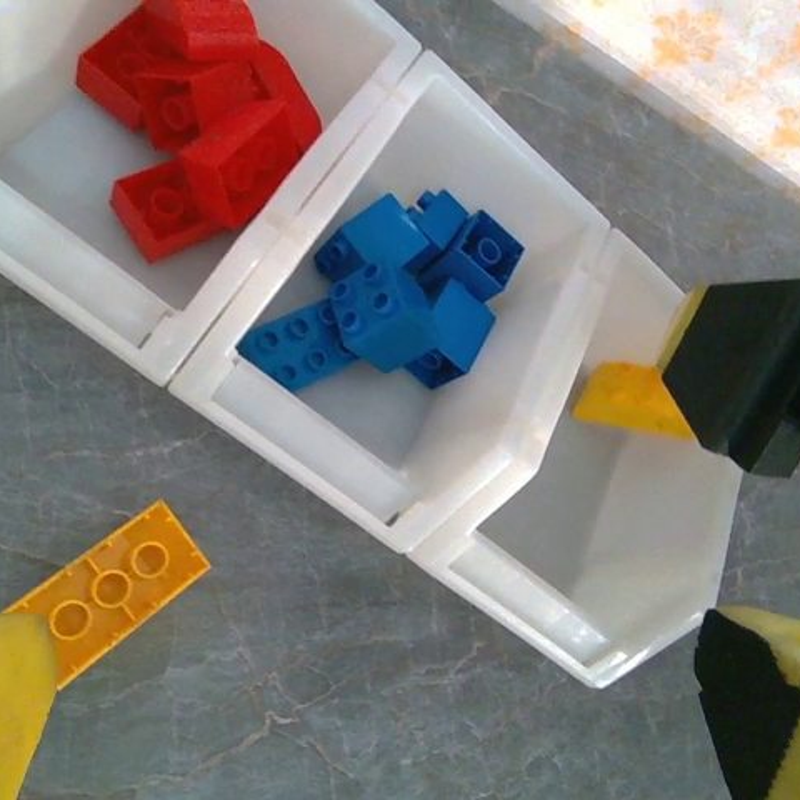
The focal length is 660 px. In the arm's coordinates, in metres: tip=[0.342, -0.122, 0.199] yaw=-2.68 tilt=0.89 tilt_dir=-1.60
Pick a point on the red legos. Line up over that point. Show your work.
Red legos: at (195, 125)
Spot straight below the gripper: (144, 622)
Offset right in the image ≈ 0.000 m
Offset up in the image ≈ 0.199 m
Image right, in the arm's axes = (cos(yaw), sin(yaw)) = (cos(-2.68), sin(-2.68)) = (-0.895, -0.445)
Image up, in the arm's axes = (-sin(yaw), cos(yaw)) = (0.445, -0.895)
Move = offset right * image right + offset up * image up = 0.000 * (-0.895, -0.445) + 0.199 * (0.445, -0.895) = (0.089, -0.178) m
Goal = tip + move = (0.342, -0.122) + (0.089, -0.178) = (0.431, -0.300) m
Distance to move = sqrt(0.089^2 + (-0.178)^2) = 0.199 m
Lined up before moving (within 0.02 m)? 0.199 >= 0.02, so no
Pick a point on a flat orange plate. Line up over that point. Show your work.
Flat orange plate: at (112, 587)
Spot straight below the gripper: (144, 622)
Offset right in the image ≈ -0.012 m
Offset up in the image ≈ 0.012 m
Image right, in the arm's axes = (cos(yaw), sin(yaw)) = (cos(-2.68), sin(-2.68)) = (-0.895, -0.445)
Image up, in the arm's axes = (-sin(yaw), cos(yaw)) = (0.445, -0.895)
Move = offset right * image right + offset up * image up = -0.012 * (-0.895, -0.445) + 0.012 * (0.445, -0.895) = (0.016, -0.005) m
Goal = tip + move = (0.342, -0.122) + (0.016, -0.005) = (0.358, -0.127) m
Distance to move = sqrt(0.016^2 + (-0.005)^2) = 0.017 m
Lined up before moving (within 0.02 m)? 0.017 < 0.02, so yes
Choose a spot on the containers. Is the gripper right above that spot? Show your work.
Containers: at (195, 354)
Spot straight below the gripper: (144, 622)
Offset right in the image ≈ 0.006 m
Offset up in the image ≈ 0.094 m
Image right, in the arm's axes = (cos(yaw), sin(yaw)) = (cos(-2.68), sin(-2.68)) = (-0.895, -0.445)
Image up, in the arm's axes = (-sin(yaw), cos(yaw)) = (0.445, -0.895)
Move = offset right * image right + offset up * image up = 0.006 * (-0.895, -0.445) + 0.094 * (0.445, -0.895) = (0.036, -0.087) m
Goal = tip + move = (0.342, -0.122) + (0.036, -0.087) = (0.378, -0.209) m
Distance to move = sqrt(0.036^2 + (-0.087)^2) = 0.094 m
Lined up (within 0.02 m)? 0.094 >= 0.02, so no
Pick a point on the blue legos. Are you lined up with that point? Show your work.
Blue legos: at (395, 300)
Spot straight below the gripper: (144, 622)
Offset right in the image ≈ 0.083 m
Offset up in the image ≈ 0.126 m
Image right, in the arm's axes = (cos(yaw), sin(yaw)) = (cos(-2.68), sin(-2.68)) = (-0.895, -0.445)
Image up, in the arm's axes = (-sin(yaw), cos(yaw)) = (0.445, -0.895)
Move = offset right * image right + offset up * image up = 0.083 * (-0.895, -0.445) + 0.126 * (0.445, -0.895) = (-0.018, -0.150) m
Goal = tip + move = (0.342, -0.122) + (-0.018, -0.150) = (0.324, -0.272) m
Distance to move = sqrt((-0.018)^2 + (-0.150)^2) = 0.151 m
Lined up (within 0.02 m)? 0.151 >= 0.02, so no
